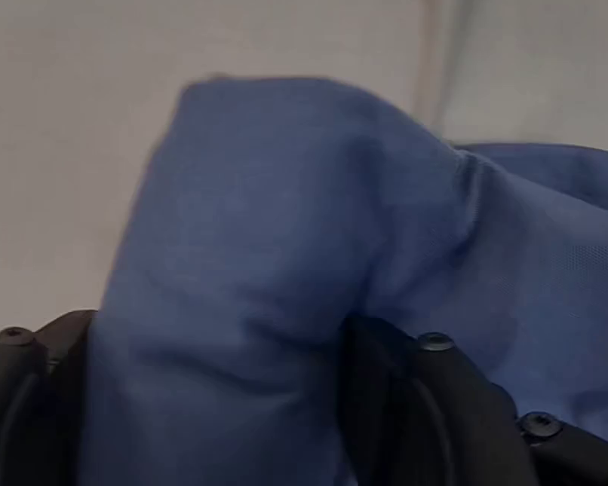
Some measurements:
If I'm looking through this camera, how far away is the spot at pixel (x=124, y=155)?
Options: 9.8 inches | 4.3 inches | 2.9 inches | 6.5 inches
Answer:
6.5 inches
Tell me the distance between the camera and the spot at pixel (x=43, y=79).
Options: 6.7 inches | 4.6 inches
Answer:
6.7 inches
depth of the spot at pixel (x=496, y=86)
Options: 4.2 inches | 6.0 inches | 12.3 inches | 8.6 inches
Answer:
6.0 inches
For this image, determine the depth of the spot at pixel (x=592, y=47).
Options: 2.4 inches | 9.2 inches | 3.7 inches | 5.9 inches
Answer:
5.9 inches
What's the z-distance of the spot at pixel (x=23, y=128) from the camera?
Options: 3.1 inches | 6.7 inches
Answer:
6.7 inches
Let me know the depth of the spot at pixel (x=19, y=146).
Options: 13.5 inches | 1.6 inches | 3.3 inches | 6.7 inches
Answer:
6.7 inches
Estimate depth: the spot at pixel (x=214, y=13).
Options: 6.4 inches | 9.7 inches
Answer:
6.4 inches
